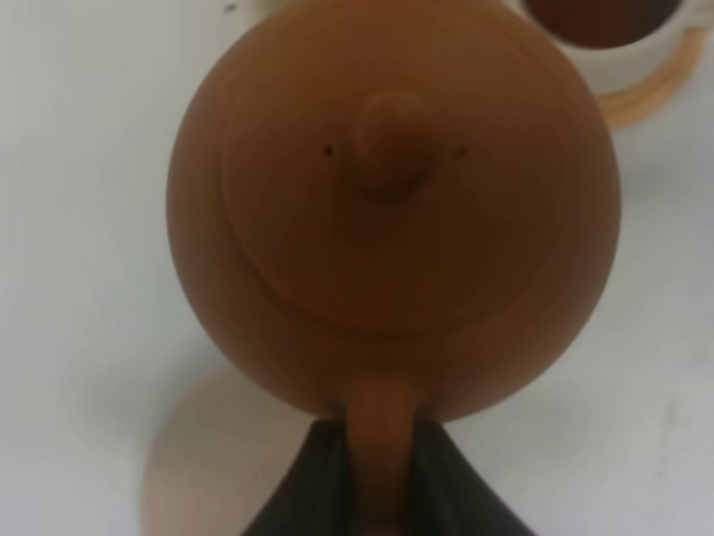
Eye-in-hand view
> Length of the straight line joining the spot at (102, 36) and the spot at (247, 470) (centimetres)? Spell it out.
fifteen centimetres
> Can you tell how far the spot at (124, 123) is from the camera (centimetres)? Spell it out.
twenty-three centimetres
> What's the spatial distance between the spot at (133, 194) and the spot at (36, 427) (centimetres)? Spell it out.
eight centimetres
